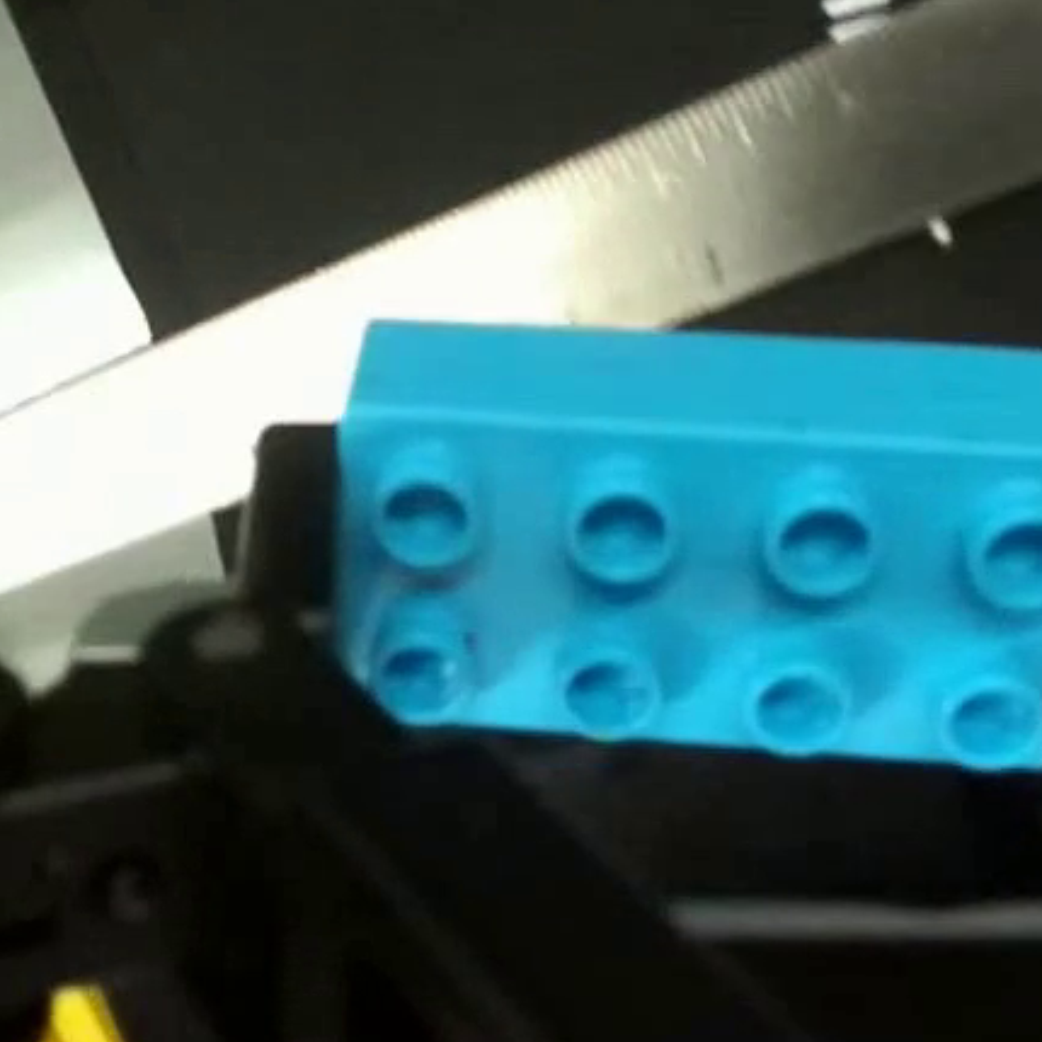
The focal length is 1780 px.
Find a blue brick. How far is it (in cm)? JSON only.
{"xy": [733, 544], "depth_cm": 14.9}
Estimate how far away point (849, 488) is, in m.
0.145
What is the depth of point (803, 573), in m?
0.147
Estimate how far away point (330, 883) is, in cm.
9.4
